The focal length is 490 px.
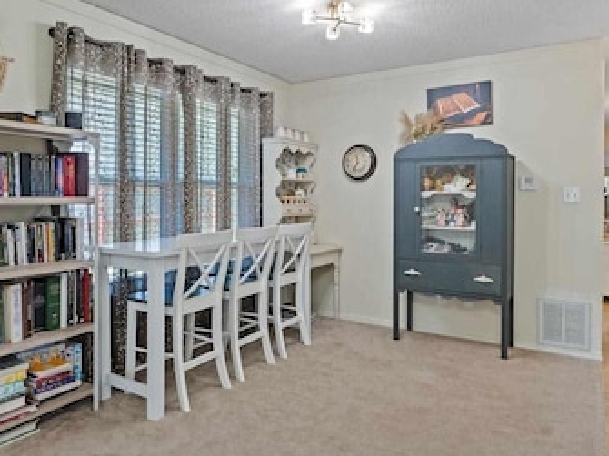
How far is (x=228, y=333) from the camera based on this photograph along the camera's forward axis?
347 cm

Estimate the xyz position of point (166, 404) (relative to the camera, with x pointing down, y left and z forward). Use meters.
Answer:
(1.00, 0.79, 2.88)

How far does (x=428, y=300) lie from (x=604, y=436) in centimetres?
192

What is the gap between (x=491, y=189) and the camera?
3619 mm

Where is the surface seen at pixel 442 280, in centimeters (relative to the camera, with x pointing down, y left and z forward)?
(41, -110, 385)

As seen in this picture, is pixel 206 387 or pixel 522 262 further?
pixel 522 262

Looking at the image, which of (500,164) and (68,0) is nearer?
(68,0)

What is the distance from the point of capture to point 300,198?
4.64 meters

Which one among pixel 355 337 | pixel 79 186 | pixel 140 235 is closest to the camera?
pixel 79 186

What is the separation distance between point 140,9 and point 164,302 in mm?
1834

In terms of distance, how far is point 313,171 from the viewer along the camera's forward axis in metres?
4.85

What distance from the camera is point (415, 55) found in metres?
3.93

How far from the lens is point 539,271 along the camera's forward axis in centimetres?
383

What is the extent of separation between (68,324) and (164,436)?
2.61ft

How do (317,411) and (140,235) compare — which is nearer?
(317,411)

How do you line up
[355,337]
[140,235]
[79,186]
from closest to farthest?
1. [79,186]
2. [140,235]
3. [355,337]

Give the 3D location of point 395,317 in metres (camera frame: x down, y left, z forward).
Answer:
(0.72, -0.76, 4.05)

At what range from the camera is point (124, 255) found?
274 centimetres

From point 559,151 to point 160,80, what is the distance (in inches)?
119

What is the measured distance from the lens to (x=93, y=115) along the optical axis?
9.90ft

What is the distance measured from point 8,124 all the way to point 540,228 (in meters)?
3.62

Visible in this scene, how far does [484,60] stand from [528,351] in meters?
2.36

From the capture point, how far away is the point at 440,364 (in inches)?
137
